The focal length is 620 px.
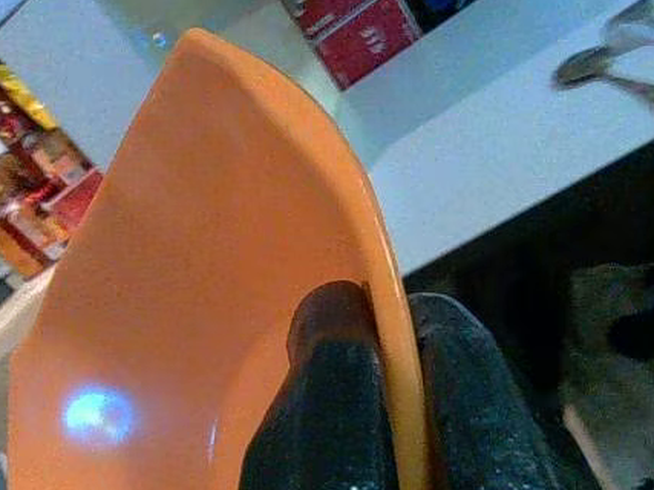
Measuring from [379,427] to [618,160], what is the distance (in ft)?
1.057

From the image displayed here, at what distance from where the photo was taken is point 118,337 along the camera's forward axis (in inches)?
8.05

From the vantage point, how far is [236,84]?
0.388ft

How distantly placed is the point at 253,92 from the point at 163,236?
0.263ft

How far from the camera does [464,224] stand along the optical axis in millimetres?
390

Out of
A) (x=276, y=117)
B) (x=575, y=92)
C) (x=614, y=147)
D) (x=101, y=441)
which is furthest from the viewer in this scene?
(x=575, y=92)

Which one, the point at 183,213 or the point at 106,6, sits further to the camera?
the point at 106,6

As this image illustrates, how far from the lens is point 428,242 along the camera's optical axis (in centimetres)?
39.9

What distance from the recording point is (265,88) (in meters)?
0.106

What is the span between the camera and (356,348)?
0.071 m

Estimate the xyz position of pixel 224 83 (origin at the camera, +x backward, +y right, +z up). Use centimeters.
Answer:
(-12.4, -2.0, 3.2)

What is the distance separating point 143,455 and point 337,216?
0.484 ft

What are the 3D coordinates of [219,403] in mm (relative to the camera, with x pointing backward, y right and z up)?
(-192, -34, -50)

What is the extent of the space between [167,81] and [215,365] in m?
0.090

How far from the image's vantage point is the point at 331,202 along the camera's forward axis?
0.087 metres

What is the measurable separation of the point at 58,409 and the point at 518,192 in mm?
285

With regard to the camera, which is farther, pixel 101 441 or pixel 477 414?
pixel 101 441

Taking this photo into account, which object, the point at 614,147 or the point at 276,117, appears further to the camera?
the point at 614,147

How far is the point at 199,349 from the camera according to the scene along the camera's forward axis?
19.3 centimetres

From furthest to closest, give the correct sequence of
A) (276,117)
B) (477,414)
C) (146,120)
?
(146,120) > (276,117) > (477,414)

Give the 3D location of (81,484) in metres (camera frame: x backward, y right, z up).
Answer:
(-0.199, -0.080, -0.078)

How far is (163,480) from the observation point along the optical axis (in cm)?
19.4

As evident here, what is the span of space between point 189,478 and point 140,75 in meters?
0.337
